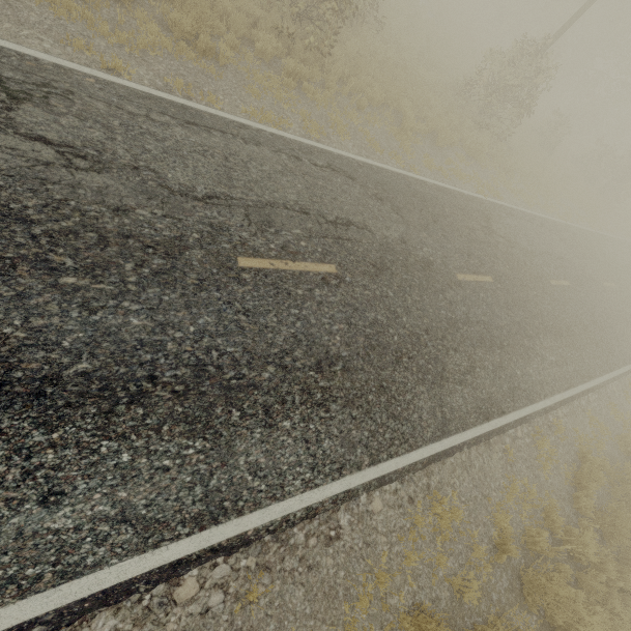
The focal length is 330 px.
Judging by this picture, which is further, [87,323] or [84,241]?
[84,241]

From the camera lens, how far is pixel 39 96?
4.80 m

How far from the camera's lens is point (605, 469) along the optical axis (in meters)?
8.89

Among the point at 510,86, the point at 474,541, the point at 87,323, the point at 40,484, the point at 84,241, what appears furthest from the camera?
the point at 510,86

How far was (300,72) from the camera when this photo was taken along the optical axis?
8.90m

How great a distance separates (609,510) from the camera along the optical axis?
7.84 meters

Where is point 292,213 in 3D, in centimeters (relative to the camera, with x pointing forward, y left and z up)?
(651, 45, 198)

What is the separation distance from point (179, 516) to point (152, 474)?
0.56 meters

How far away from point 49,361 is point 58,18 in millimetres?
6438

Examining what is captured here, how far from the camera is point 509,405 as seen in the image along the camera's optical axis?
7828mm

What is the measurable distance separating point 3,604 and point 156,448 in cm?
161

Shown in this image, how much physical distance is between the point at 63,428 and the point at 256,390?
219 centimetres

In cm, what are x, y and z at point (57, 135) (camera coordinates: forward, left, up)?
(467, 366, 255)

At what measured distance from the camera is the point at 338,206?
24.3 feet

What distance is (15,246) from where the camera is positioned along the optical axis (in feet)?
12.4

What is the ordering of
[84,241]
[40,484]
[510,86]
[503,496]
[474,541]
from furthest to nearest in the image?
[510,86]
[503,496]
[474,541]
[84,241]
[40,484]

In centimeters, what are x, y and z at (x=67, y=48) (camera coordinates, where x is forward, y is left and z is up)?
(567, 425, 458)

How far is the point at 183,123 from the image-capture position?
6098mm

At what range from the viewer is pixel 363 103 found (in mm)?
10486

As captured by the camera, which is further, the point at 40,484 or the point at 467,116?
the point at 467,116

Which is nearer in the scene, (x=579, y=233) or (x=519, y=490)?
(x=519, y=490)

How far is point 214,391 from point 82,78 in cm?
555

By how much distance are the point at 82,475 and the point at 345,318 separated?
4.32 m
